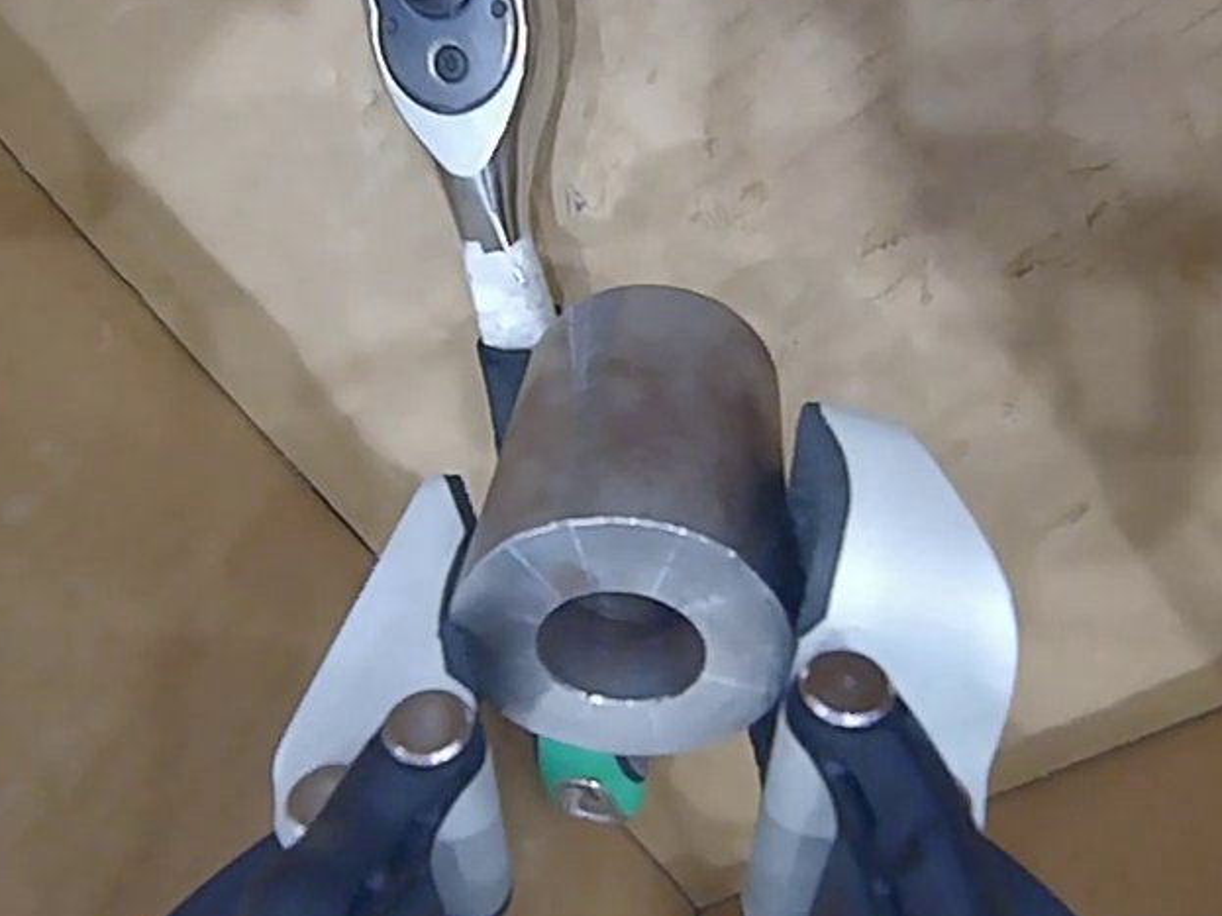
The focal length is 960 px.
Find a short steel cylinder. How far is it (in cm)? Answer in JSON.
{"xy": [640, 391], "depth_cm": 11.1}
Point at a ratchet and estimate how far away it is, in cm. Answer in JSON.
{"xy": [444, 14], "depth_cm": 15.4}
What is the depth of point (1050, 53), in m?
0.164
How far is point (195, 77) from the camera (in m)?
0.188
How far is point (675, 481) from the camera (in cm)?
9.8
